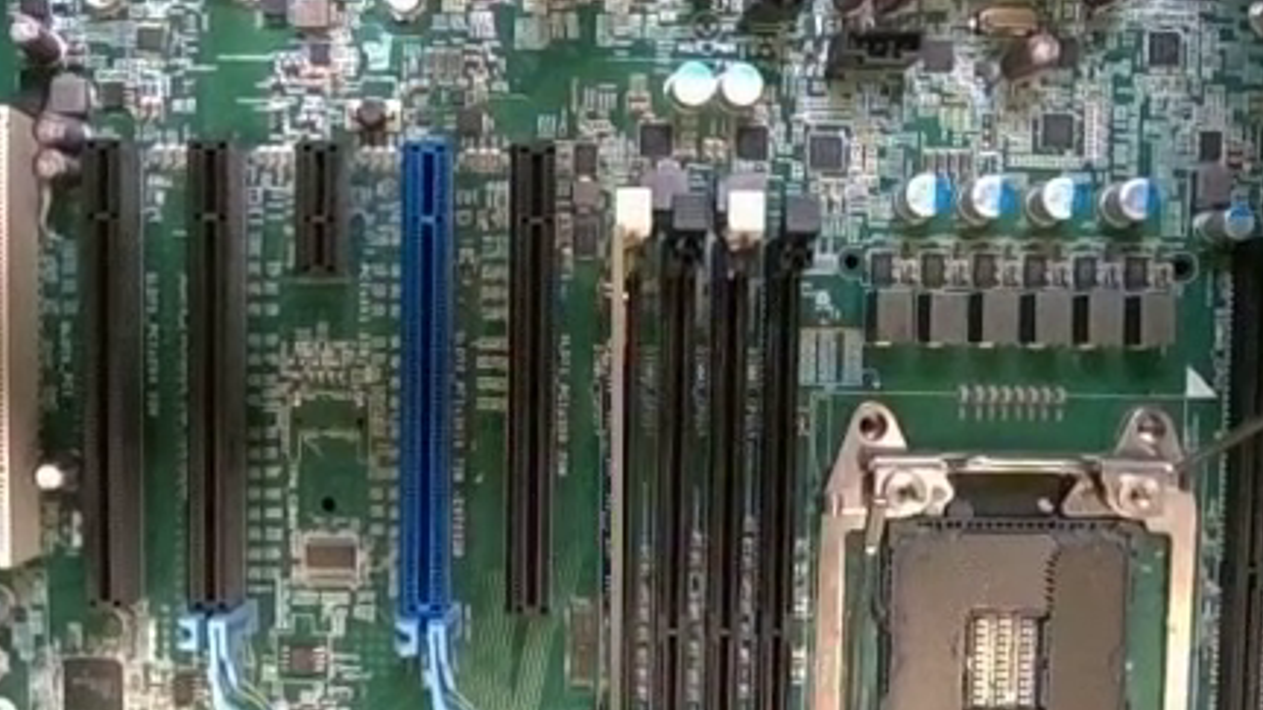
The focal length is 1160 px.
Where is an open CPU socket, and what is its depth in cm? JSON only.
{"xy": [1007, 647], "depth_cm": 22.8}
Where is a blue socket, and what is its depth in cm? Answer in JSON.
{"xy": [428, 384], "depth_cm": 22.1}
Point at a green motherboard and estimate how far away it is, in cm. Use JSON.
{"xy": [323, 504], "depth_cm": 22.6}
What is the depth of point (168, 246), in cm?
22.4
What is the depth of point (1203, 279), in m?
0.227
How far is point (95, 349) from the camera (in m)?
0.216
